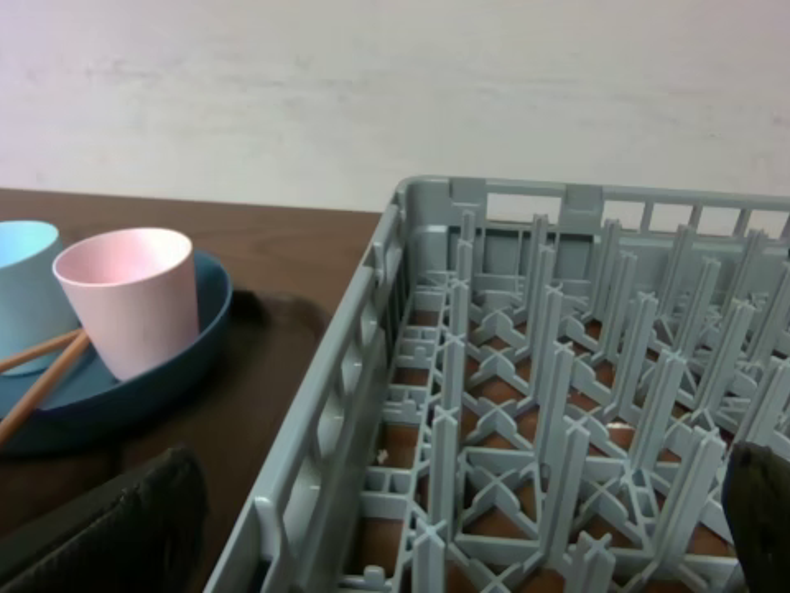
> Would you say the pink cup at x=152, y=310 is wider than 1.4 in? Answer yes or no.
yes
